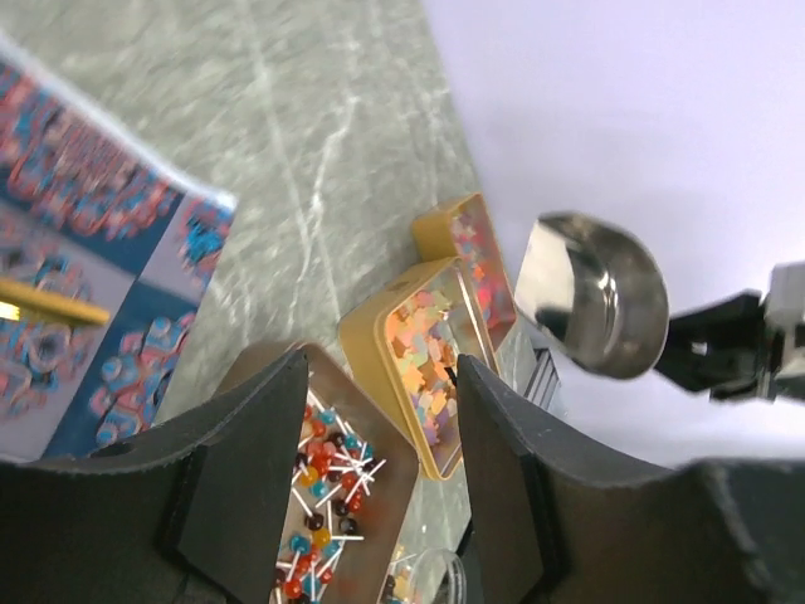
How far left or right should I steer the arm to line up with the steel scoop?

right: 16.0 cm

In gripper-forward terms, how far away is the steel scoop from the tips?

about 18.7 cm

